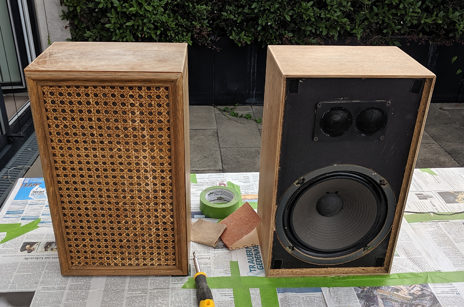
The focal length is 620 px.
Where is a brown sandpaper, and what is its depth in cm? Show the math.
Position in the image: (239, 224)
Endpoints: (223, 241), (253, 209)
Apparent size = sqrt((253 - 223)^2 + (241 - 209)^2) = 44 px
Physical size ≈ 11.0 cm
Distance from the camera = focal length * physical size / apparent size = 620 * 11.0 / 44 = 155.0 cm
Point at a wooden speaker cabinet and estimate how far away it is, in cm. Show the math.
Position in the image: (116, 154)
Endpoints: (100, 42), (131, 274)
Apparent size = sqrt((131 - 100)^2 + (274 - 42)^2) = 234 px
Physical size ≈ 50.0 cm
Distance from the camera = focal length * physical size / apparent size = 620 * 50.0 / 234 = 132.5 cm
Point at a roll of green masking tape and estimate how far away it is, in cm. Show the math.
Position in the image: (219, 201)
Endpoints: (200, 204), (240, 199)
Apparent size = sqrt((240 - 200)^2 + (204 - 199)^2) = 40 px
Physical size ≈ 10.7 cm
Distance from the camera = focal length * physical size / apparent size = 620 * 10.7 / 40 = 165.8 cm
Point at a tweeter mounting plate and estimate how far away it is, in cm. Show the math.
Position in the image: (351, 121)
Endpoints: (314, 124), (387, 117)
Apparent size = sqrt((387 - 314)^2 + (124 - 117)^2) = 73 px
Physical size ≈ 15.3 cm
Distance from the camera = focal length * physical size / apparent size = 620 * 15.3 / 73 = 129.9 cm
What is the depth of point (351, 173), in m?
1.356
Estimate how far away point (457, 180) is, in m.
1.810
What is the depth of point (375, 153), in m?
1.334
